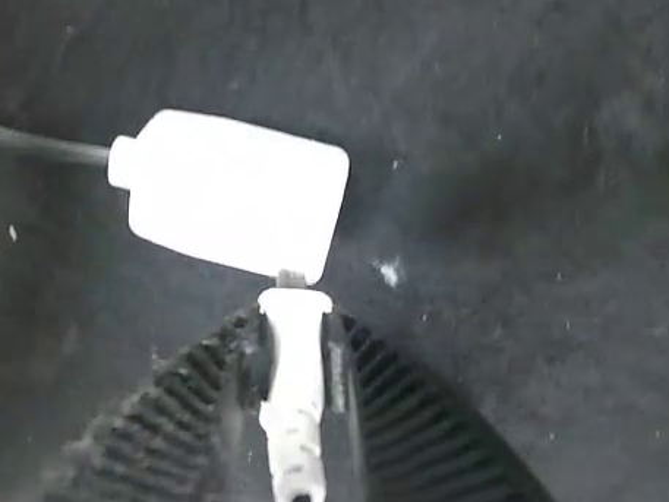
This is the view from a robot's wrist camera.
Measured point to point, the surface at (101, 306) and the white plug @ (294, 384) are 10 centimeters apart.
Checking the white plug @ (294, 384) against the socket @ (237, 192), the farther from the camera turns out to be the socket.
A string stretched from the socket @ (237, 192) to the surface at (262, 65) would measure 3 centimeters.
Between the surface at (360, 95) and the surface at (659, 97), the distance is 7 centimeters.
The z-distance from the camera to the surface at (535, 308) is 19 centimeters.
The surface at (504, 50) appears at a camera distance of 15 centimeters.
